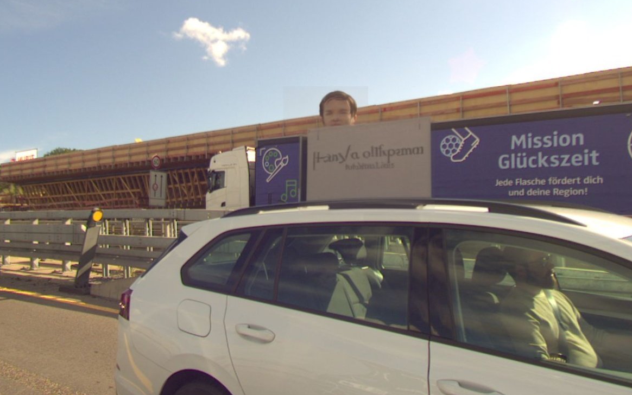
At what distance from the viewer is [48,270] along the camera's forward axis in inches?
451

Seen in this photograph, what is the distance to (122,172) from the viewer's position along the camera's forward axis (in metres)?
36.6

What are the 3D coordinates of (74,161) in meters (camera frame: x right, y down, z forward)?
(-17.76, -2.55, 38.13)

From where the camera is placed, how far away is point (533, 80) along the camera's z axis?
21.5 meters

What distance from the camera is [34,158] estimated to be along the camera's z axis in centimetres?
4120

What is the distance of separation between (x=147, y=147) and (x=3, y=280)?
78.1ft

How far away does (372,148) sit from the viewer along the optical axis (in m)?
18.7

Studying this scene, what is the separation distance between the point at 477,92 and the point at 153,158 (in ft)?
57.7

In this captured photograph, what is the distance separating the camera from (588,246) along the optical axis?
181cm

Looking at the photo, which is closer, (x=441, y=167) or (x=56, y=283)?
(x=56, y=283)

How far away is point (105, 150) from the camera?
36.0 m

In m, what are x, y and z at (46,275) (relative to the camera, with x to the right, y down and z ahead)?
(-5.57, 1.58, 10.67)

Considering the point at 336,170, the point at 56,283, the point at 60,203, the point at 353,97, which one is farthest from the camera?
the point at 60,203

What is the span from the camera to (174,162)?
32284 millimetres

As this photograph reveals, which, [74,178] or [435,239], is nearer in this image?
[435,239]

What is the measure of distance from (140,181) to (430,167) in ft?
93.0

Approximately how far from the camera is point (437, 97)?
23493 mm

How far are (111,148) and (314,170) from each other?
21054mm

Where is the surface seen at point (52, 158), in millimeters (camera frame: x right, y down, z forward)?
(-20175, -2943, 39687)

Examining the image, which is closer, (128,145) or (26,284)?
(26,284)

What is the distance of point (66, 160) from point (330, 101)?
22930 mm

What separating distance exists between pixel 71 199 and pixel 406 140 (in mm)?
33212

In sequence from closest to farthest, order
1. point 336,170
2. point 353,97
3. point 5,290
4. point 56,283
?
point 5,290 → point 56,283 → point 336,170 → point 353,97
